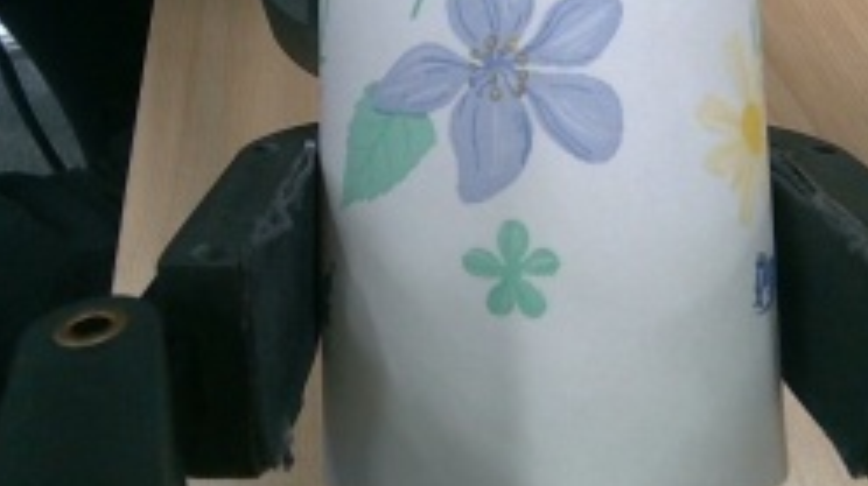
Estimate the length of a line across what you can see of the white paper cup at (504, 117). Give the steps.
True size ≈ 4.7 cm
Opposite edges: (324, 125), (761, 106)
Apparent size = sqrt((761 - 324)^2 + (125 - 106)^2) = 437 px
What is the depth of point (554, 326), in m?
0.069
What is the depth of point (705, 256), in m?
0.073
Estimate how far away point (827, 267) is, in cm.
7.7
